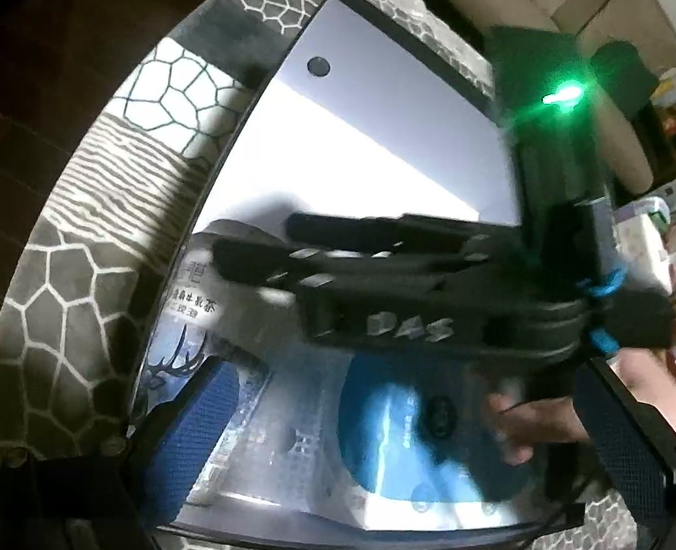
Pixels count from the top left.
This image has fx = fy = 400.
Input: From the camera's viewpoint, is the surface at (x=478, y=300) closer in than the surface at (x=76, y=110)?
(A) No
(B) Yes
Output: B
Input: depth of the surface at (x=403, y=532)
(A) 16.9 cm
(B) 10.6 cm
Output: A
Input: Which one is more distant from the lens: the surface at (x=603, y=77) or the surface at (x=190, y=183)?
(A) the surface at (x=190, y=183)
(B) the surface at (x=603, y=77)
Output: B
